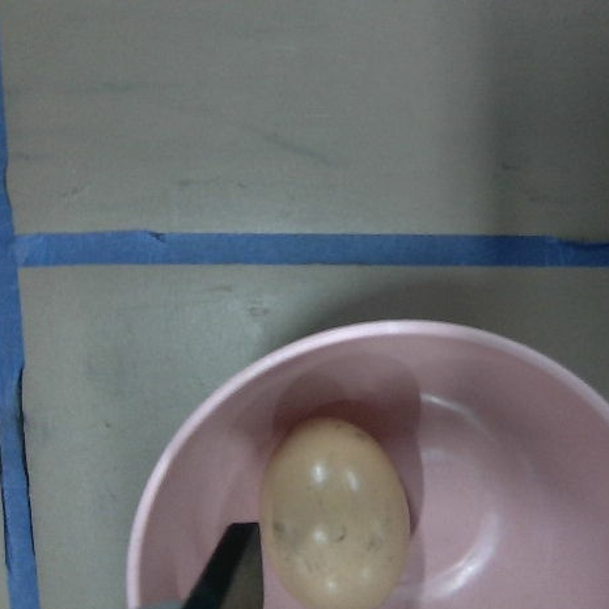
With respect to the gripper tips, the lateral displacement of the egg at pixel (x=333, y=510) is 2.9 cm left.
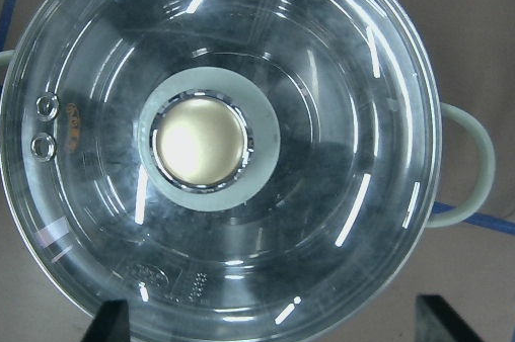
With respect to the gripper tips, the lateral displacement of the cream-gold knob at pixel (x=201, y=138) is 2.6 cm left.
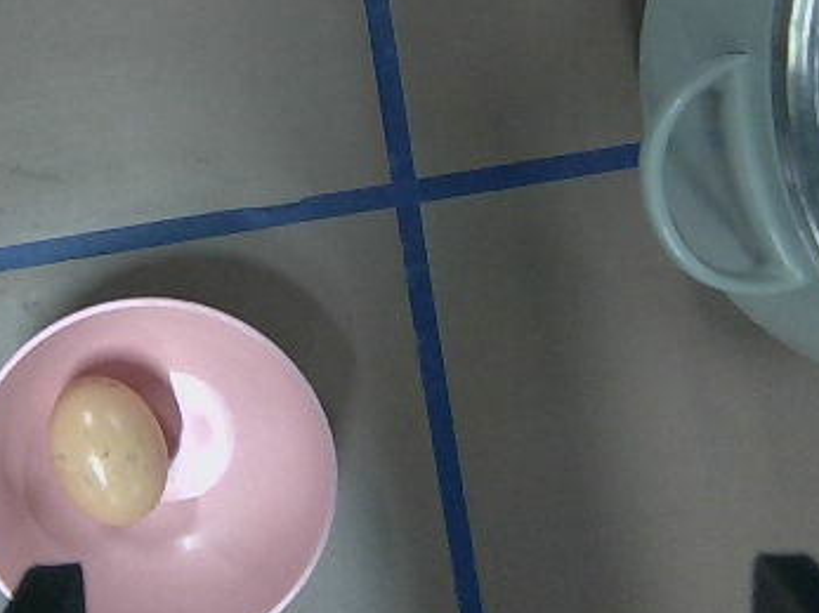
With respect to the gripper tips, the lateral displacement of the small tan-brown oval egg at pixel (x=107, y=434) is 9.4 cm left.
